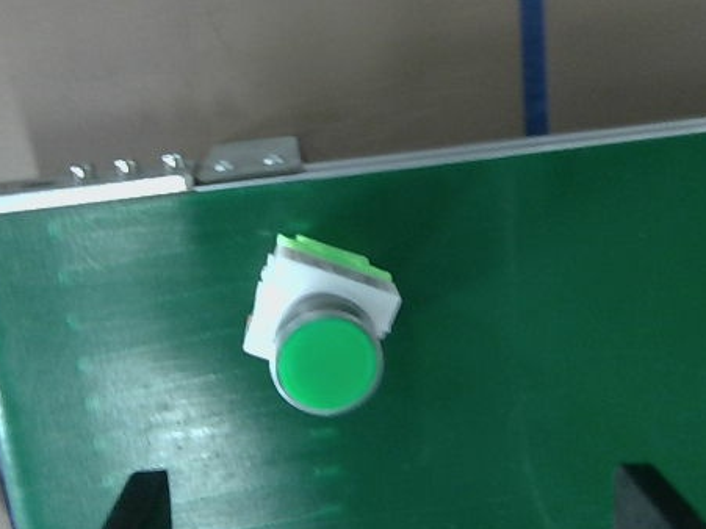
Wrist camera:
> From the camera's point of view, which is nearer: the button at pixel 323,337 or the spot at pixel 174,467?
the button at pixel 323,337
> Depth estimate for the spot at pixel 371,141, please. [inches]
roughly 11.5 in
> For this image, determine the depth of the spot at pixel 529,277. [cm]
roughly 24.6 cm
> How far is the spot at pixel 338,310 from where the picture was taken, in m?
roughly 0.215 m
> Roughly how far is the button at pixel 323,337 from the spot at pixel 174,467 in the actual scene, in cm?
roughly 8.6 cm
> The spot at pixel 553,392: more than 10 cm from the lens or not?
yep
